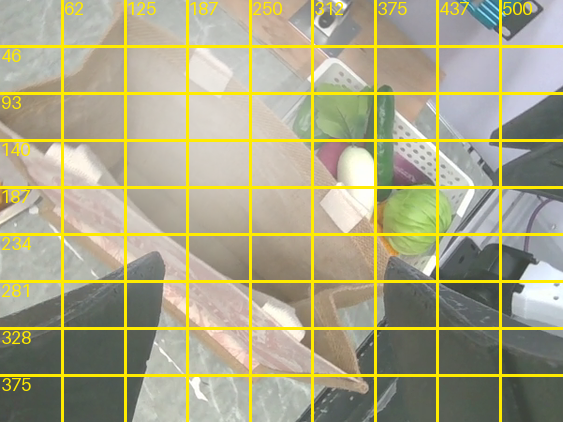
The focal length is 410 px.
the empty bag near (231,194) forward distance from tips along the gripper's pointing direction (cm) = 23
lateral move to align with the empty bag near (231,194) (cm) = left: 6
